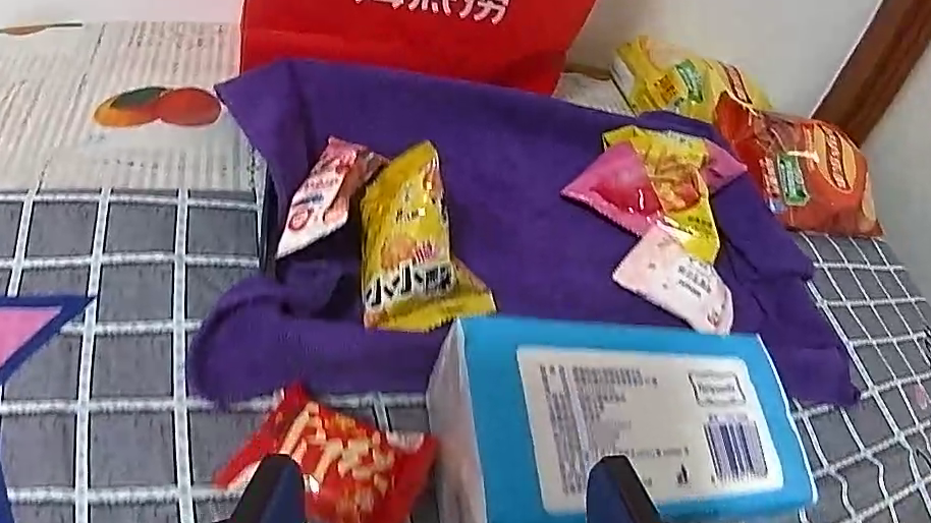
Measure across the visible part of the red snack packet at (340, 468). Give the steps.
Physical size: about 6.8 cm
Edges: (258, 427), (413, 505)
Size in pixels = sqrt((413 - 258)^2 + (505 - 427)^2) = 174 px
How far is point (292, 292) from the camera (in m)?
0.240
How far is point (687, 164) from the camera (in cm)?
35.9
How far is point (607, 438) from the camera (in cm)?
21.8
